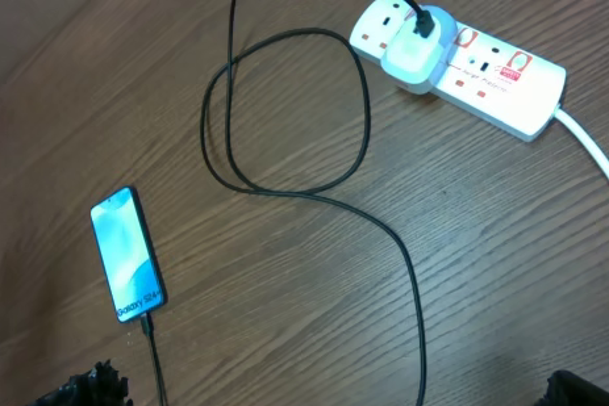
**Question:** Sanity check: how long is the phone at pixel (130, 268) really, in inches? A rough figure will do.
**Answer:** 6 in end to end.

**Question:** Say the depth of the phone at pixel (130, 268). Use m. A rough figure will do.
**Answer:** 0.52 m or so.

